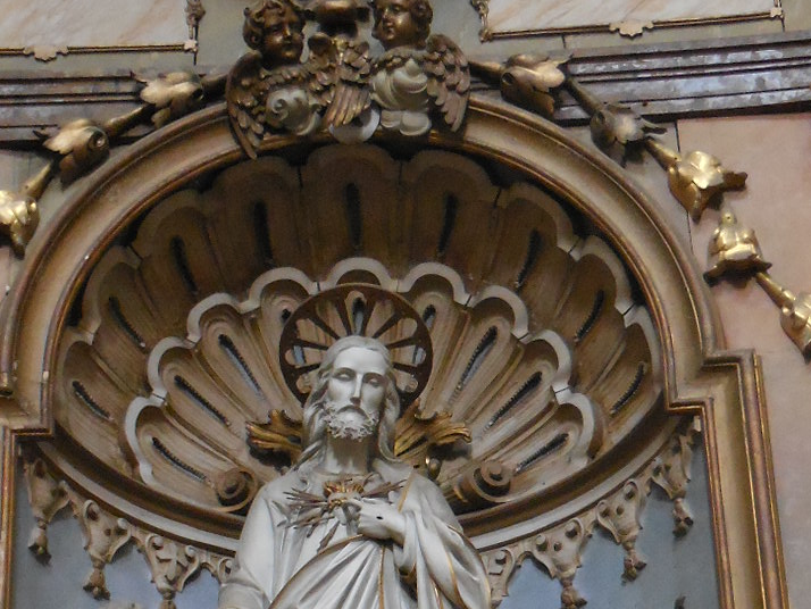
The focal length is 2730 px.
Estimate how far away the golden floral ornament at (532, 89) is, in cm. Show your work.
Opposite edges: (501, 70), (559, 90)
Actual size ≈ 17.9 cm
Size in the image = sqrt((559 - 501)^2 + (90 - 70)^2) = 61 px
Distance from the camera = focal length * actual size / size in the image = 2730 * 17.9 / 61 = 801.1 cm
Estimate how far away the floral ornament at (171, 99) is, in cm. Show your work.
Opposite edges: (144, 103), (200, 78)
Actual size ≈ 17.8 cm
Size in the image = sqrt((200 - 144)^2 + (103 - 78)^2) = 61 px
Distance from the camera = focal length * actual size / size in the image = 2730 * 17.8 / 61 = 796.6 cm
